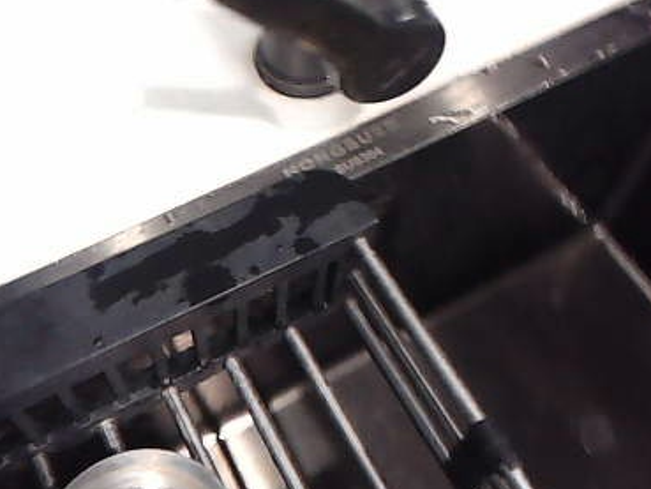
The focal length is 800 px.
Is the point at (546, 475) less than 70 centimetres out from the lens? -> Yep
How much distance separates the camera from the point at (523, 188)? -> 45.7 centimetres
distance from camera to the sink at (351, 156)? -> 35.6 centimetres
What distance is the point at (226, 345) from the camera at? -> 36.6 centimetres
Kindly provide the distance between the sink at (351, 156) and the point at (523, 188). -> 14.1 centimetres
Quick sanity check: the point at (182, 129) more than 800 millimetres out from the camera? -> Nope
